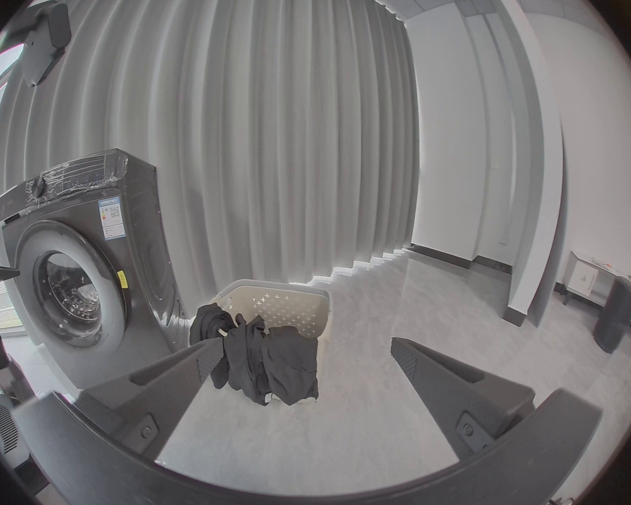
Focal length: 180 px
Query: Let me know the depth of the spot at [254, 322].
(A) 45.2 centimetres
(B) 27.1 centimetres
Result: A
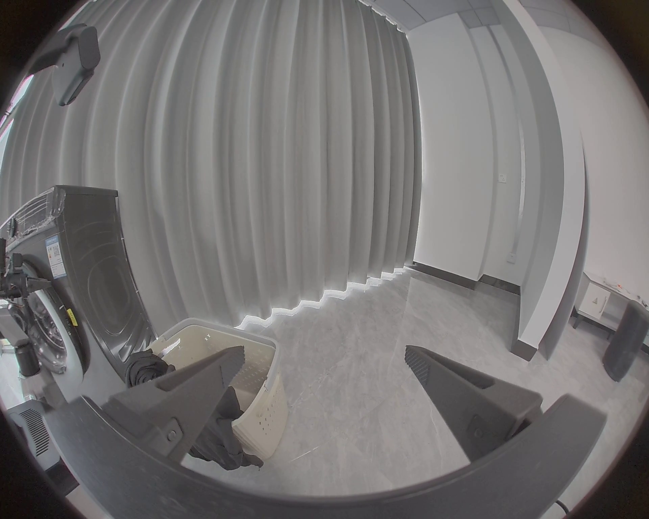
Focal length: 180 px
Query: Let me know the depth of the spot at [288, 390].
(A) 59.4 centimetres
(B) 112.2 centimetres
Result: A
